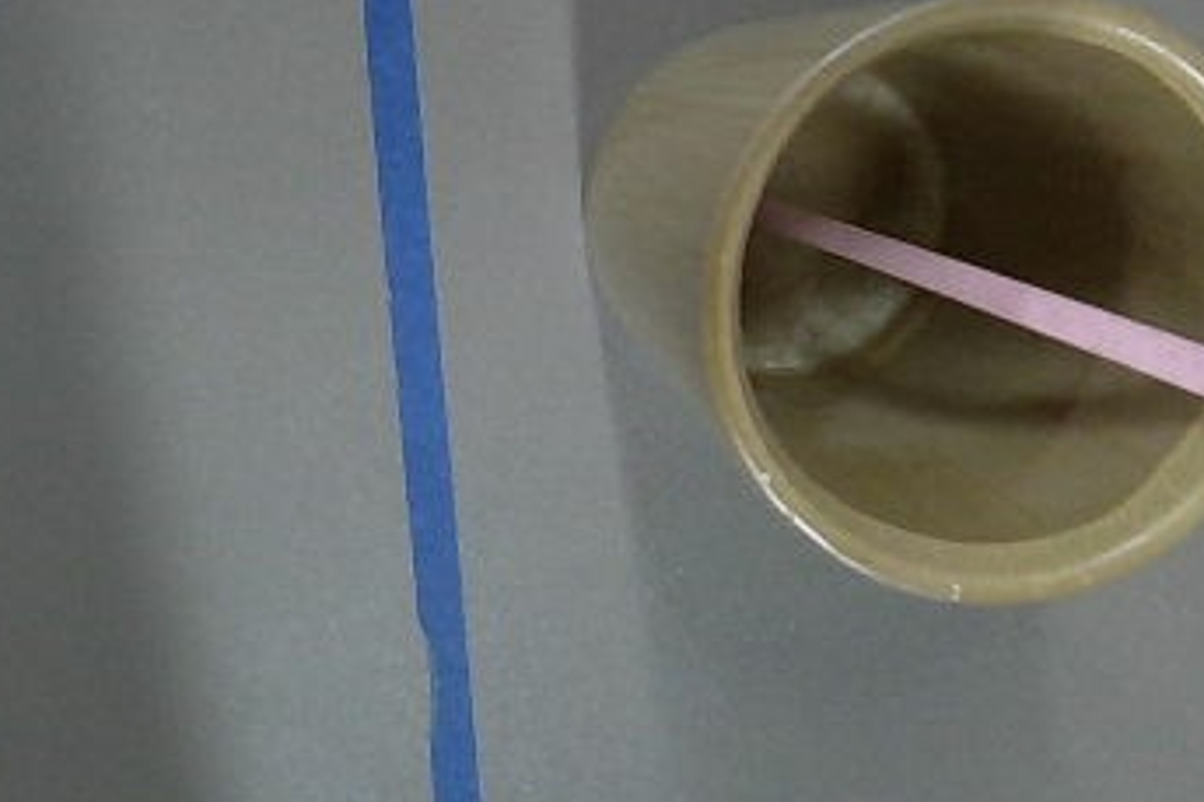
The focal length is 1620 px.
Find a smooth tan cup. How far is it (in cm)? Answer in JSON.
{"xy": [1044, 134], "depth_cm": 27.2}
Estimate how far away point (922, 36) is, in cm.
20.8
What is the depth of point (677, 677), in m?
0.349
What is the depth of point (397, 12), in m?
0.330
